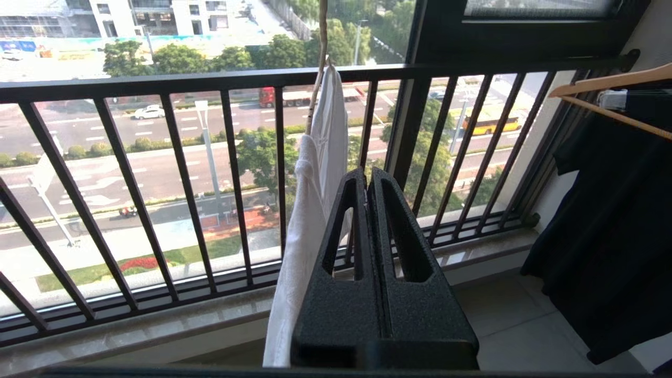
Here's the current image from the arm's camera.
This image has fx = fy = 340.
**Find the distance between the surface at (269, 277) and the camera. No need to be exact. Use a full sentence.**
The depth of the surface at (269, 277) is 97 centimetres.

